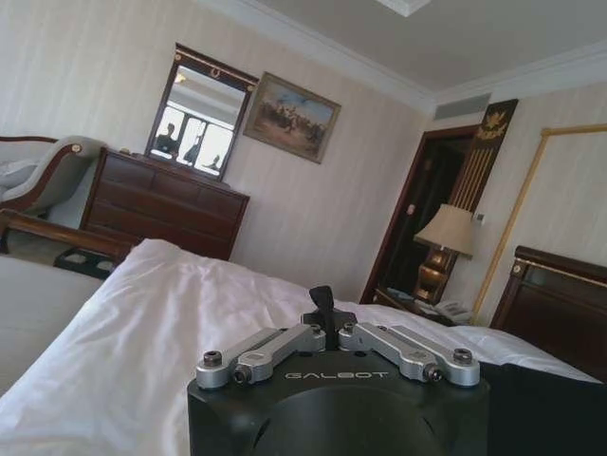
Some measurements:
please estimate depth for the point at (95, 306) Approximately 837 millimetres
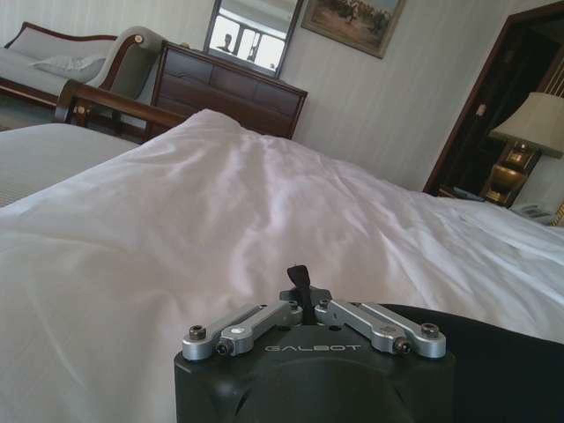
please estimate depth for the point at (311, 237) Approximately 497 millimetres
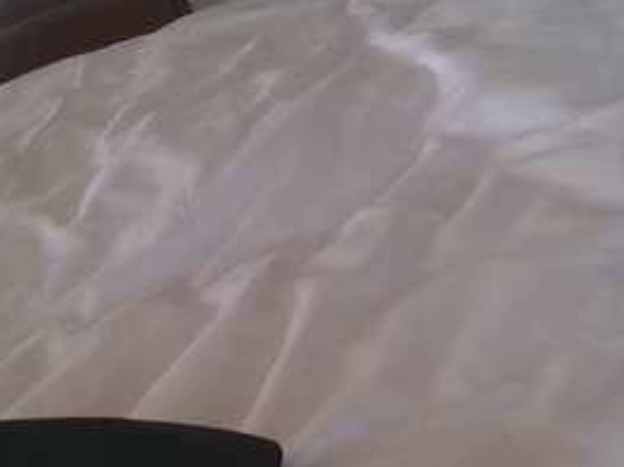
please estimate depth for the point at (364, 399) Approximately 336 millimetres
